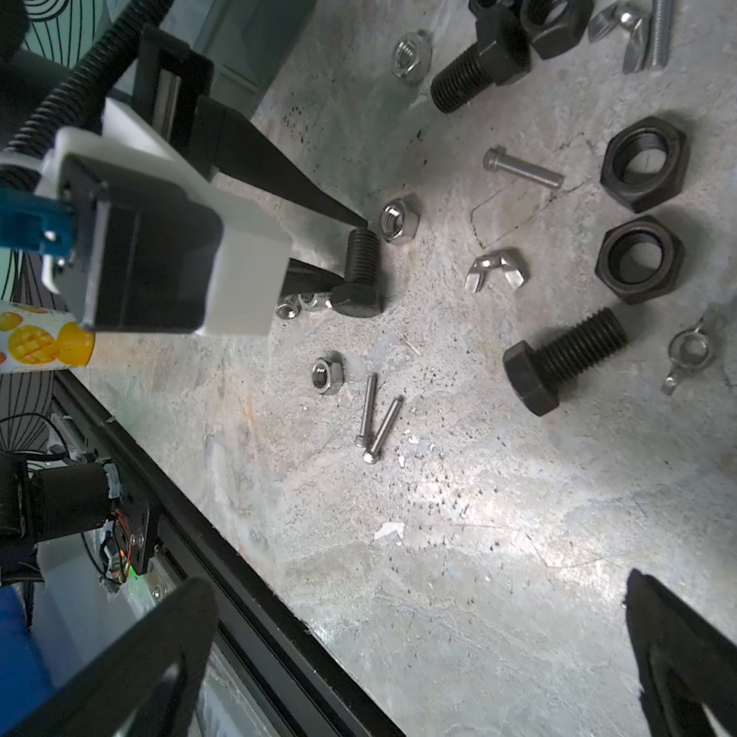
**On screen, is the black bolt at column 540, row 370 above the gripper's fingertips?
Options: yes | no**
yes

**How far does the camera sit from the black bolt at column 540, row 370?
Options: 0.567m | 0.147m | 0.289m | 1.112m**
0.147m

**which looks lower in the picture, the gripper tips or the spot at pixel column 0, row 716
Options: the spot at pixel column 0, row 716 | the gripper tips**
the spot at pixel column 0, row 716

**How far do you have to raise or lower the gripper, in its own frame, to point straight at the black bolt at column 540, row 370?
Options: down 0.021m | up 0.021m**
up 0.021m

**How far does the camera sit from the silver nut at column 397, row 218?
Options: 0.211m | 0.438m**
0.211m

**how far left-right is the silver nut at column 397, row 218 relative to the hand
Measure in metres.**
left 0.007m

